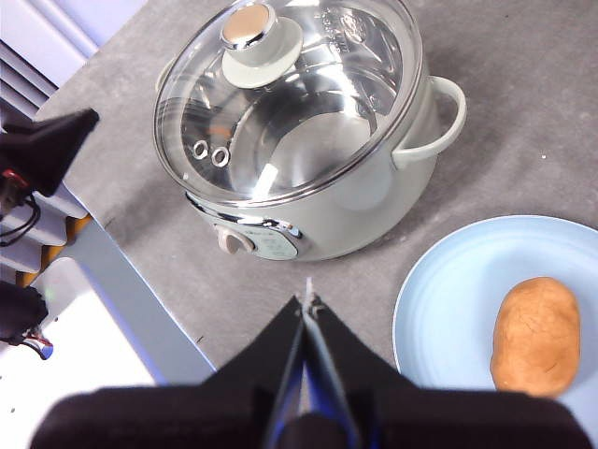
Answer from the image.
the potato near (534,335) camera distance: 280 mm
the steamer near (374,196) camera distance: 334 mm
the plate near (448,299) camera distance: 357 mm
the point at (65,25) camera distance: 1109 mm
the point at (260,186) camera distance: 451 mm
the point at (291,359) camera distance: 91 mm
